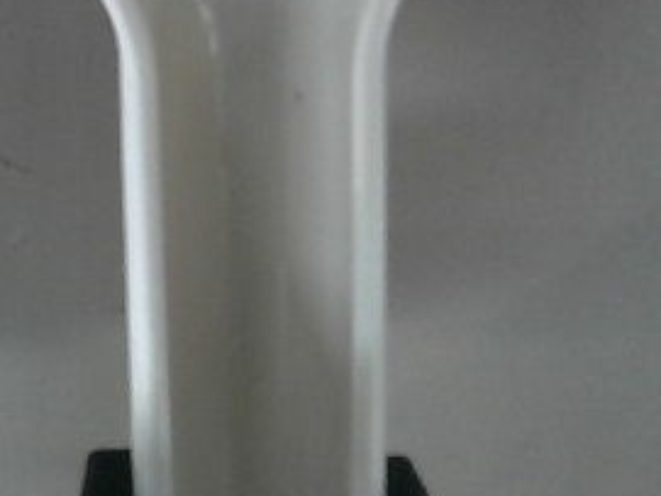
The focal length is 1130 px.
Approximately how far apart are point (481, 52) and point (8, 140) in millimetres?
82

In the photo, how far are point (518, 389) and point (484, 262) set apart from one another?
25 mm

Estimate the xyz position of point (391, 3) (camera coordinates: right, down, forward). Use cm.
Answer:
(0.7, -2.7, 13.0)

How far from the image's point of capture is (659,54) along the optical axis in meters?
0.202

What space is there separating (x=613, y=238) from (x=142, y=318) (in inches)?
4.06

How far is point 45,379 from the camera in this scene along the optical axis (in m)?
0.196

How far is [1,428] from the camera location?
0.643 feet

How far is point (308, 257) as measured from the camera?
0.456 ft

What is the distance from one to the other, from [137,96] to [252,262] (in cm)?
2.6

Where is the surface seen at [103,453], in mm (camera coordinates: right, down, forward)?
(-29, 27, 143)

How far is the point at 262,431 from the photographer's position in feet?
0.466

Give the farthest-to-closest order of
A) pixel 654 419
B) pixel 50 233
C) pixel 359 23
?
pixel 654 419 → pixel 50 233 → pixel 359 23

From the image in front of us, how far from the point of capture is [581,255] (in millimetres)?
207

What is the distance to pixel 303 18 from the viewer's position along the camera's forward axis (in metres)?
0.136

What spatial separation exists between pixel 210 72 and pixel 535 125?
0.267 feet

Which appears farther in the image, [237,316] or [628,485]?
[628,485]

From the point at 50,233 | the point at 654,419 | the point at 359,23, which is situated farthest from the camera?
the point at 654,419

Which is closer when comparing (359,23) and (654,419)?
(359,23)

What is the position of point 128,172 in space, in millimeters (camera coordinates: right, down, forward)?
(-24, -9, 131)

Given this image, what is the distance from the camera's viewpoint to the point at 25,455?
198 millimetres

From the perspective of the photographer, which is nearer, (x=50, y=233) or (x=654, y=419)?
(x=50, y=233)

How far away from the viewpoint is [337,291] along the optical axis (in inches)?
5.39

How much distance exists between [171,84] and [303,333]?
0.034 m
